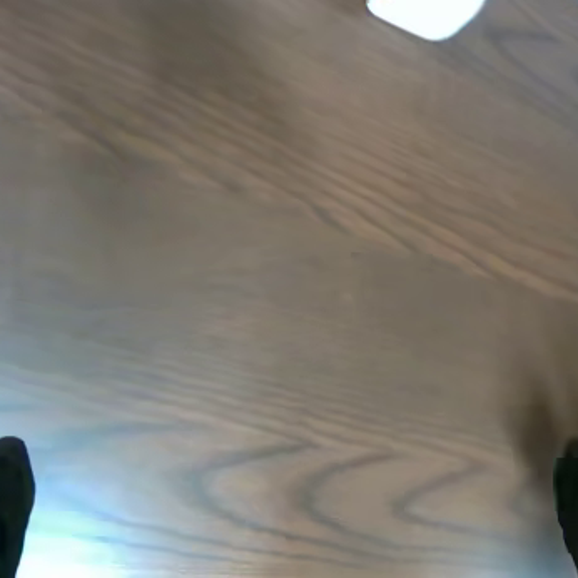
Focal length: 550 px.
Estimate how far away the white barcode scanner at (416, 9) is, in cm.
47.5
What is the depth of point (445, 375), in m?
0.505
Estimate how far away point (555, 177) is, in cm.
58.1
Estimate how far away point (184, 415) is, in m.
0.402
